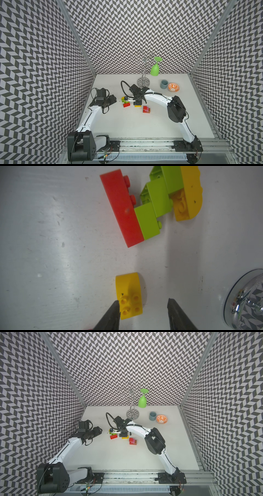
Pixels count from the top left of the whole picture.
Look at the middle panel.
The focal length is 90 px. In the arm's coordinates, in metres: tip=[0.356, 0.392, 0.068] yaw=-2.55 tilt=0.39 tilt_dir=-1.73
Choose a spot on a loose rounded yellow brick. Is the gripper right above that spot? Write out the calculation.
Loose rounded yellow brick: pixel (129, 293)
Going straight down, the gripper lands at: (133, 286)
Gap right in the image ≈ -0.005 m
Gap up in the image ≈ -0.007 m
Image right, in the arm's axes = (cos(yaw), sin(yaw)) = (cos(-2.55), sin(-2.55)) = (-0.830, -0.558)
Image up, in the arm's axes = (-sin(yaw), cos(yaw)) = (0.558, -0.830)
Move = gap right × image right + gap up × image up = -0.005 × (-0.830, -0.558) + (-0.007) × (0.558, -0.830) = (0.000, 0.009) m
Target = tip + move = (0.356, 0.392) + (0.000, 0.009) = (0.356, 0.401) m
Distance to move = √(0.000² + 0.009²) = 0.009 m
Lined up (within 0.02 m)? 0.009 < 0.02, so yes
